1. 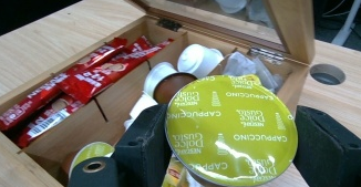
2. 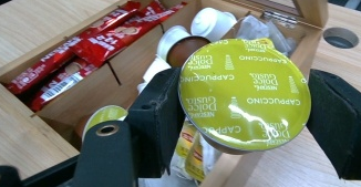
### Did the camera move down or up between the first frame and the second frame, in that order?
Down

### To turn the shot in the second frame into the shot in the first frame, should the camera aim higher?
Yes

